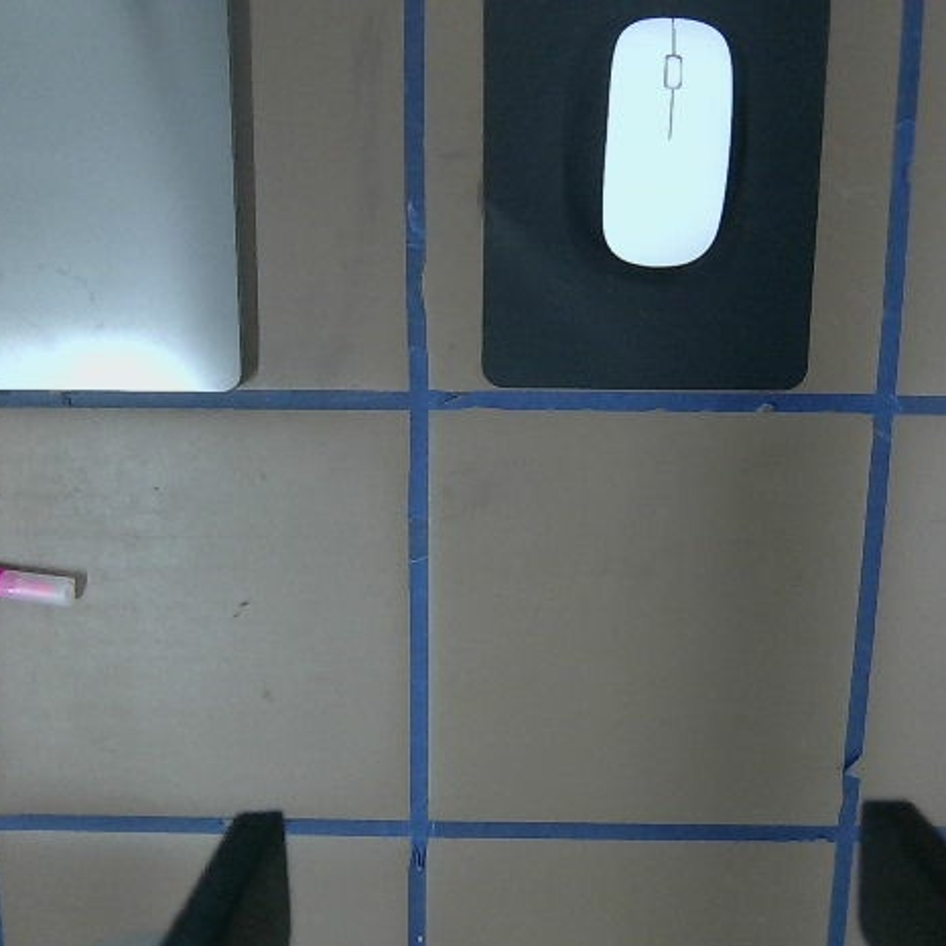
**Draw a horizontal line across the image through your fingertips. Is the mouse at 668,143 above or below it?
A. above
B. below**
A

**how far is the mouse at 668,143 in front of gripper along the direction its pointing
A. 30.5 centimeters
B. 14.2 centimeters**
A

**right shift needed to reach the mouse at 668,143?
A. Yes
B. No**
A

